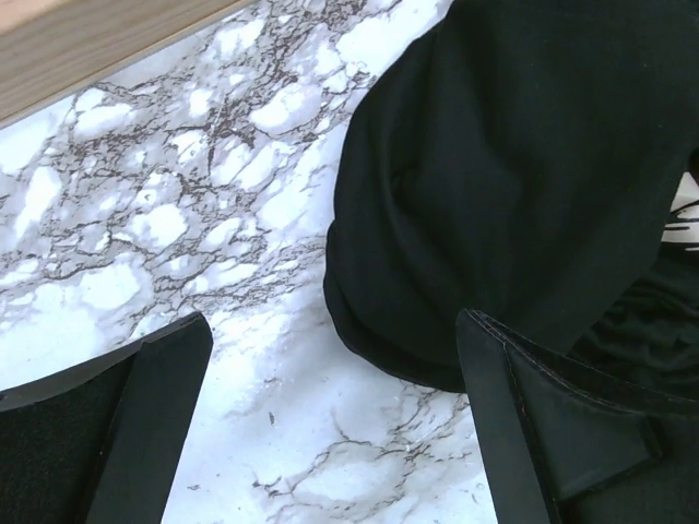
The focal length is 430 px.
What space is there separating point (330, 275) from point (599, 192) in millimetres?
112

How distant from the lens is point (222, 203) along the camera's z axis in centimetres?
22.8

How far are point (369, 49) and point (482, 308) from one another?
151mm

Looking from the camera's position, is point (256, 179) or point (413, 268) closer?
point (413, 268)

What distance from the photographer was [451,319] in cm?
17.3

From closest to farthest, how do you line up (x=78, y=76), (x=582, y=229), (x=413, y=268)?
(x=582, y=229), (x=413, y=268), (x=78, y=76)

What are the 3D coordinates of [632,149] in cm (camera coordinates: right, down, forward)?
(10.1, -4.3, 15.3)

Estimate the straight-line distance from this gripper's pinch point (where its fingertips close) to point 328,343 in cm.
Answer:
7.8

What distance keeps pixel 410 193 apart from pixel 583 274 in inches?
2.86

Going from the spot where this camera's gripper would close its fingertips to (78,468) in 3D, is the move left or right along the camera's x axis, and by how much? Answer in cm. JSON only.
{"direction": "left", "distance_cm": 4.3}

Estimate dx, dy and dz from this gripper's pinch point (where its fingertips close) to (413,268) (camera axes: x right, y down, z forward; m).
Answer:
(0.032, -0.018, 0.026)

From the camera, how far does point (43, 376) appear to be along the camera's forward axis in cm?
22.8

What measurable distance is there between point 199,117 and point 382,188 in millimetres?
118

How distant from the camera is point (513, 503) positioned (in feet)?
0.332

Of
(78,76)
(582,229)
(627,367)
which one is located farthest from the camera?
(78,76)

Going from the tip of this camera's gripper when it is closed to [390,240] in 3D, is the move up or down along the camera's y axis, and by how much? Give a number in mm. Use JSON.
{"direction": "up", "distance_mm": 30}

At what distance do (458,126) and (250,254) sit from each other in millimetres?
122

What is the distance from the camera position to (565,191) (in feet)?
0.498

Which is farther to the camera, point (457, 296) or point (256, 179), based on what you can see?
point (256, 179)

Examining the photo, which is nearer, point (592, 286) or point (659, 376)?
point (592, 286)

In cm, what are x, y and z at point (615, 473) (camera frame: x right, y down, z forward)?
(3.8, 3.0, 6.2)

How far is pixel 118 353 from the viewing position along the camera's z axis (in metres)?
0.103

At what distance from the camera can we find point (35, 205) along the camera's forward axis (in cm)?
23.1

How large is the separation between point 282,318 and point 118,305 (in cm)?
8.9

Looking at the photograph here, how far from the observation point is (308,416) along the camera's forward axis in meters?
0.223

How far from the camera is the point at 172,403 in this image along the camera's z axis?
116 mm

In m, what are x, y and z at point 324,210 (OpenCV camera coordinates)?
(-0.015, -0.030, 0.226)
